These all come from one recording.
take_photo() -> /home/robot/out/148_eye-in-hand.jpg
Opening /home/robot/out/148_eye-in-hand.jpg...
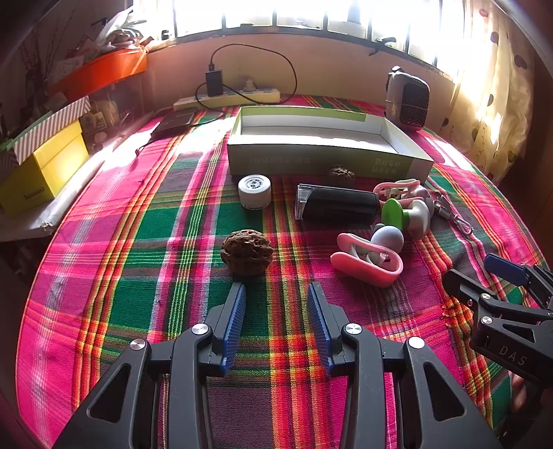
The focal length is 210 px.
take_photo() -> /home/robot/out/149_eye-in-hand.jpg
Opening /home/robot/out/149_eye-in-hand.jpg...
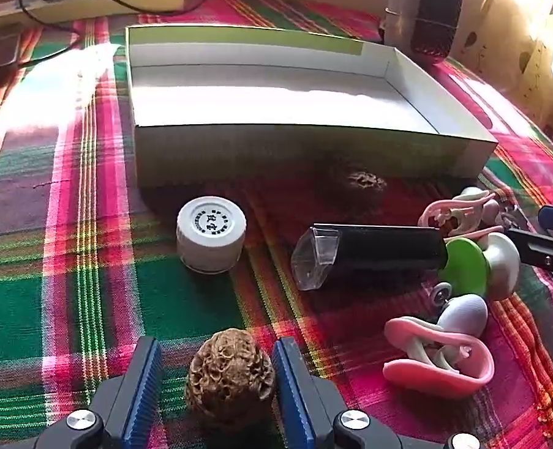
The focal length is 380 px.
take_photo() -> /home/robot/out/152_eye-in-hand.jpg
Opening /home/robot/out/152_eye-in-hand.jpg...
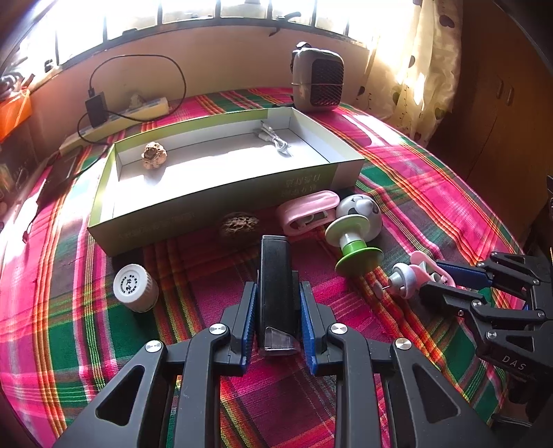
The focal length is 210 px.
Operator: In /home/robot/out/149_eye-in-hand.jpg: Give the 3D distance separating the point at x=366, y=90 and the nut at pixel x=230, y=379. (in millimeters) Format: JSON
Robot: {"estimate_mm": 281}
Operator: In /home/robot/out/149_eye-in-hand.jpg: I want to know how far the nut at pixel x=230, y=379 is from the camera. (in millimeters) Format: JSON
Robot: {"estimate_mm": 98}
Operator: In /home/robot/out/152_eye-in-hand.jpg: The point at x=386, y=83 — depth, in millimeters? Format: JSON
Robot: {"estimate_mm": 544}
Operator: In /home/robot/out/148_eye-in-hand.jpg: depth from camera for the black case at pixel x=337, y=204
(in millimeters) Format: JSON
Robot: {"estimate_mm": 152}
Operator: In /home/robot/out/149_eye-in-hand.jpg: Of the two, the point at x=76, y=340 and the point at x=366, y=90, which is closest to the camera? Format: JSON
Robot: {"estimate": "point at x=76, y=340"}
